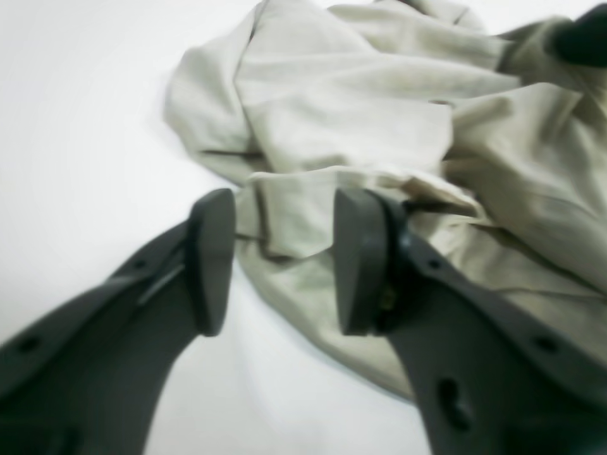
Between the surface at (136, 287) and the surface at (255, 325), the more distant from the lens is the surface at (255, 325).
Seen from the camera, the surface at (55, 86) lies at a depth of 30 cm.
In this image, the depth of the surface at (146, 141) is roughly 27 cm.
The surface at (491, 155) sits 24 cm from the camera.
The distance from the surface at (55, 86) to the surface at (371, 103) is 28 cm.
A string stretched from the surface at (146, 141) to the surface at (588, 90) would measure 34 cm.
